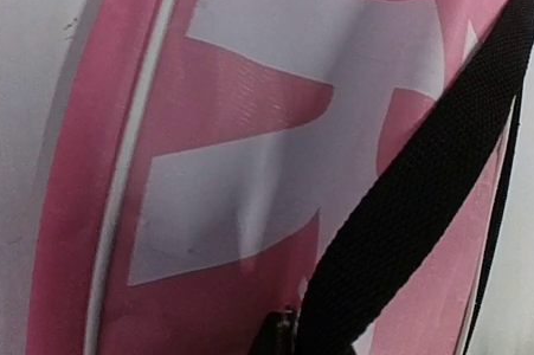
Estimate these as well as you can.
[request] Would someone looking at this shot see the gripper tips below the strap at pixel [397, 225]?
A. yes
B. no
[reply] A.
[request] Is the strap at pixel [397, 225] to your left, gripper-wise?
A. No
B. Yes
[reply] A.
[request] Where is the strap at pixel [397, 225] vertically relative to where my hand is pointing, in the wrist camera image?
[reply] Up: 1.6 cm
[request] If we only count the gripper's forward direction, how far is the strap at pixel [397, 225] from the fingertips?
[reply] 2.3 cm
